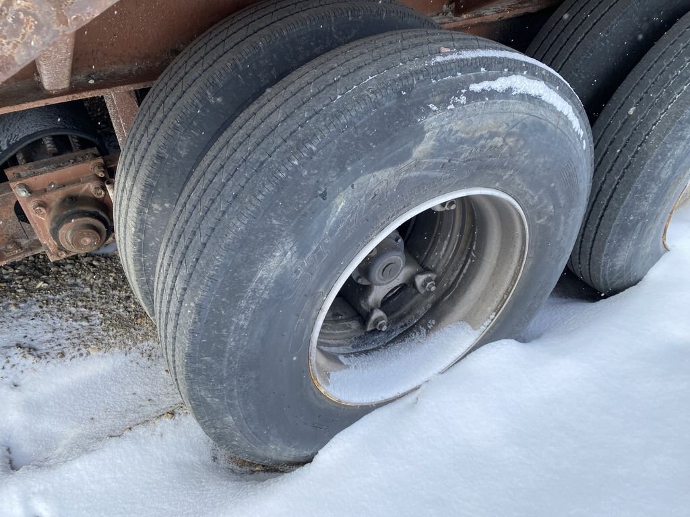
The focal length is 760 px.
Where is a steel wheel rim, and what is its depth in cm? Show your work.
Location: (467, 314)
Edges: (331, 399), (523, 213)
Apparent size = √((523 - 331)² + (399 - 213)²) = 267 px
Actual size ≈ 60.2 cm
Distance = focal length · actual size / apparent size = 760 · 60.2 / 267 = 171.4 cm
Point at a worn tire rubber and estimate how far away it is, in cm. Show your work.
Location: (331, 209)
Edges: (172, 368), (535, 61)
Apparent size = √((535 - 172)² + (368 - 61)²) = 475 px
Actual size ≈ 85.7 cm
Distance = focal length · actual size / apparent size = 760 · 85.7 / 475 = 137.1 cm
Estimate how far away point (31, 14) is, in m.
1.04
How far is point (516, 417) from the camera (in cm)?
163.1
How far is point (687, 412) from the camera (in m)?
1.59
